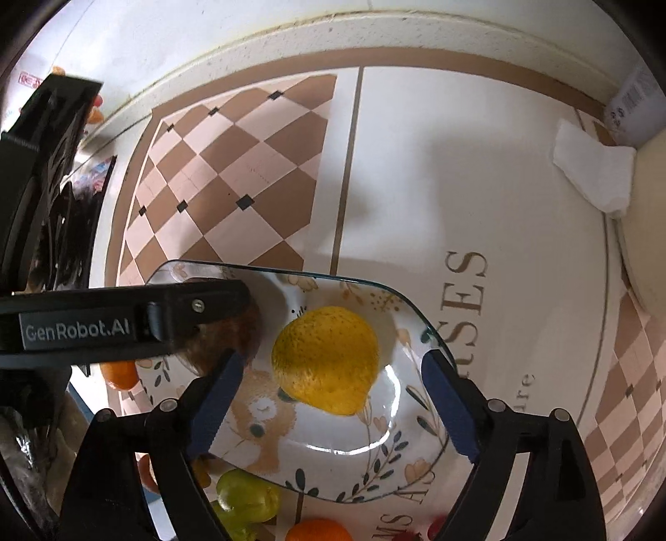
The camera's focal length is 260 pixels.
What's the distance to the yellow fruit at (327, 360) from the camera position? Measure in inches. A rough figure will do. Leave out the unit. 4
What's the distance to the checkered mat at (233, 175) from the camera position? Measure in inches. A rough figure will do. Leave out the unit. 8
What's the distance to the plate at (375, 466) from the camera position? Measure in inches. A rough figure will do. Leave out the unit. 6
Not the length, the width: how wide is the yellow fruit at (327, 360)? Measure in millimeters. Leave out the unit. 53
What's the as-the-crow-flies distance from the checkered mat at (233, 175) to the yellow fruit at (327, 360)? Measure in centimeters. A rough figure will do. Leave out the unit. 18
